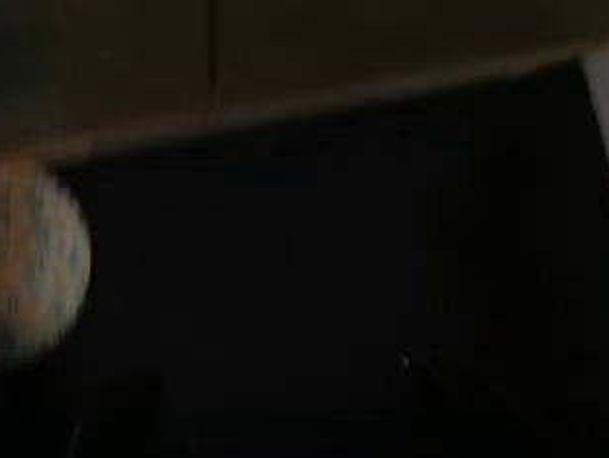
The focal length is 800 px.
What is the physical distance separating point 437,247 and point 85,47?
384 mm

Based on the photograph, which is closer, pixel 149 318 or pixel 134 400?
pixel 134 400

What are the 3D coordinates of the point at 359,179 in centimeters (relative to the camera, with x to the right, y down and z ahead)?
(4.9, -4.7, 75.7)

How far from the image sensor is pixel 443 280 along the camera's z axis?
29.37 inches

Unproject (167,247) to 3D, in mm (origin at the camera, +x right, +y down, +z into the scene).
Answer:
(-128, 17, 723)

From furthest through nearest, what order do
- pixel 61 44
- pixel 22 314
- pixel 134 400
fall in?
pixel 22 314 → pixel 61 44 → pixel 134 400

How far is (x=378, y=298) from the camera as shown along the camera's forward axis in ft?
2.411

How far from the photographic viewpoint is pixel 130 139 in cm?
71.3

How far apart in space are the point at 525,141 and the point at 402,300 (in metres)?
0.197

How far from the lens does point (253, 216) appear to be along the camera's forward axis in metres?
0.737

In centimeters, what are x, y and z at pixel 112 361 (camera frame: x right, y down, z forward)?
(-17.5, 11.9, 69.7)

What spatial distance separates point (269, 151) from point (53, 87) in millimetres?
248

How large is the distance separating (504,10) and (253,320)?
1.081 feet

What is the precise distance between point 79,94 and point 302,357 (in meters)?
0.303

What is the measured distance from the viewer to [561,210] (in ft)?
2.546

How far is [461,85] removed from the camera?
0.785m

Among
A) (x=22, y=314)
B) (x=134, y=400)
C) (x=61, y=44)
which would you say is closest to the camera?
(x=134, y=400)

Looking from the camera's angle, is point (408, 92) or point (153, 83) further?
point (408, 92)

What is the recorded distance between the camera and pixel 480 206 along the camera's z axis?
766mm

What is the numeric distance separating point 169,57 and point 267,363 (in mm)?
294

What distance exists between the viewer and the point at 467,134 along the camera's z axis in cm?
78.0

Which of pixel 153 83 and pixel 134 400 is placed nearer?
pixel 134 400

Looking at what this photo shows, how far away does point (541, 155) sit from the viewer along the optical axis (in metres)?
0.785
